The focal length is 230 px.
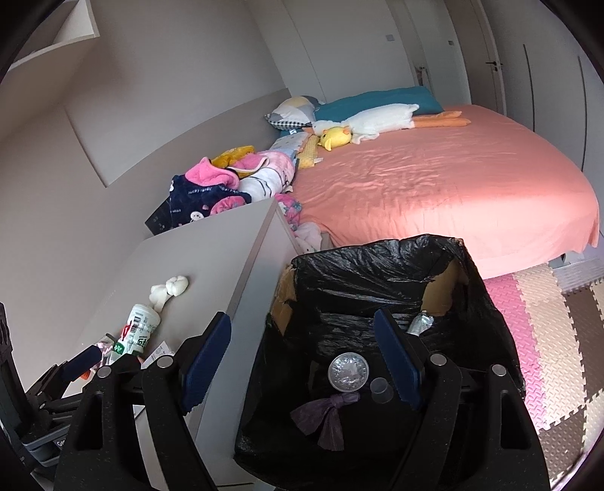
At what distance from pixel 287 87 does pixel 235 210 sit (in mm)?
2609

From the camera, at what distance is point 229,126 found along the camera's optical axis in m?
1.138

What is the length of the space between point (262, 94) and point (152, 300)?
1944mm

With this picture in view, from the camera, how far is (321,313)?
0.494 meters

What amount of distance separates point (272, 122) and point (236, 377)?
1.813 metres

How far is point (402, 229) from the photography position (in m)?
0.762

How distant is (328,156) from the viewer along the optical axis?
1278 millimetres

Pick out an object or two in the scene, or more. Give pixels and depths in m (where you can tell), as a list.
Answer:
- small clear cup (381,389)
- purple wrapper (324,411): 0.366 m
- round foil lid (347,371): 0.411 m

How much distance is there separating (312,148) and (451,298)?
1258 millimetres

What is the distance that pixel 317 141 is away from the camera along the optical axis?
150.0cm

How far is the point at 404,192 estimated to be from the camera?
31.45 inches

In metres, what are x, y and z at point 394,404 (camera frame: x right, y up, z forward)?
(0.170, -0.278, 0.339)

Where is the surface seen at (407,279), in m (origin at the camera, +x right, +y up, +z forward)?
(0.188, -0.045, 0.386)

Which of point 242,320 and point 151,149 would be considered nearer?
point 242,320

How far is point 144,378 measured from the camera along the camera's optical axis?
58 millimetres

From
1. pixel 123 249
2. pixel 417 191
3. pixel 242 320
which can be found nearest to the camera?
pixel 242 320

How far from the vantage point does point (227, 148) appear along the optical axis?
1.119 metres

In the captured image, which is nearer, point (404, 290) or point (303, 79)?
point (404, 290)
